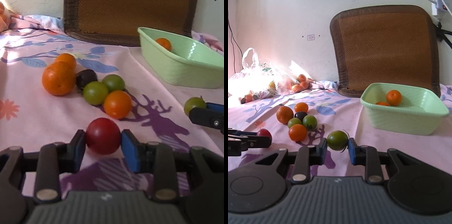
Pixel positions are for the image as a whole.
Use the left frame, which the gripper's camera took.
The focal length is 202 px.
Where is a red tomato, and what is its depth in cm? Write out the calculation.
Location: (103, 136)
Endpoints: (103, 117), (103, 155)
Size in pixels = 155 - 117 = 38 px
Real size ~ 2.9 cm
Distance = focal length * real size / size in pixels = 202 * 2.9 / 38 = 15.4 cm
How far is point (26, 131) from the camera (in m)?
0.18
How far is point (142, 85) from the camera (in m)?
0.30
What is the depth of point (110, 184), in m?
0.15
